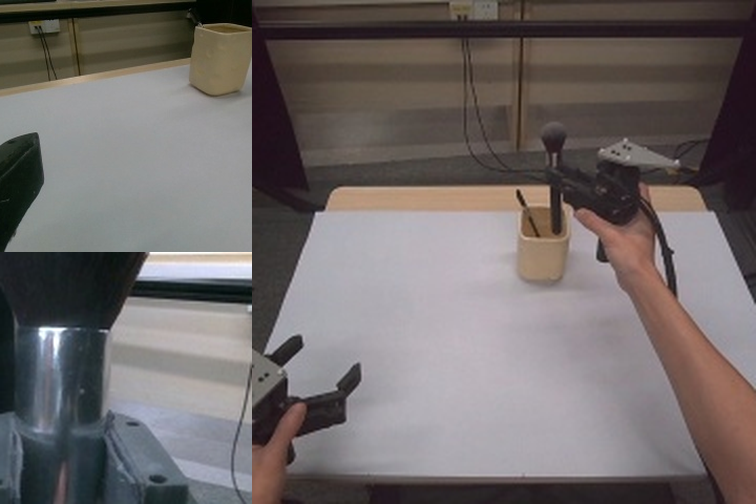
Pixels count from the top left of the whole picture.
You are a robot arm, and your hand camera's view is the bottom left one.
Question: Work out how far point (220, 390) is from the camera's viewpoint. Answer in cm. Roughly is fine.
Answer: It's 144 centimeters away.

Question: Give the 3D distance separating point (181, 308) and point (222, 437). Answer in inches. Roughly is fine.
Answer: It's about 18 inches.

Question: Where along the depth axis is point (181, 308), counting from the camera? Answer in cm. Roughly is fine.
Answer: Around 140 centimeters.

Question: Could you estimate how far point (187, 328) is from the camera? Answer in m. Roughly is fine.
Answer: It's 1.41 meters away.

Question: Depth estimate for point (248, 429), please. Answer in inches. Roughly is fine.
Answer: Estimated at 59 inches.

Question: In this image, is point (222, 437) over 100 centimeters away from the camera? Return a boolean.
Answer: True

